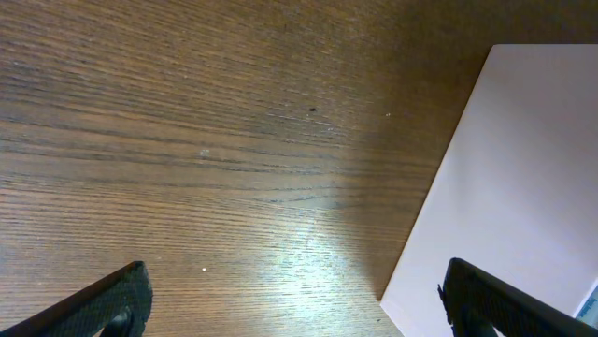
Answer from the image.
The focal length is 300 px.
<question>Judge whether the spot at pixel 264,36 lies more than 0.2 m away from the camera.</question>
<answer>nope</answer>
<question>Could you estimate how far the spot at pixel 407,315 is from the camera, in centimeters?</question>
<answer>19.7 cm</answer>
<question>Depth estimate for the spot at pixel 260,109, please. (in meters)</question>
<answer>0.144 m</answer>
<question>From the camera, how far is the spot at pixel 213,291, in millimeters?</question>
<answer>172 mm</answer>
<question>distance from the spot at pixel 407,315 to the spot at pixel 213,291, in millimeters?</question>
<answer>125 mm</answer>
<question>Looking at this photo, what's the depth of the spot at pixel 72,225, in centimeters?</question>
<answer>13.4 cm</answer>
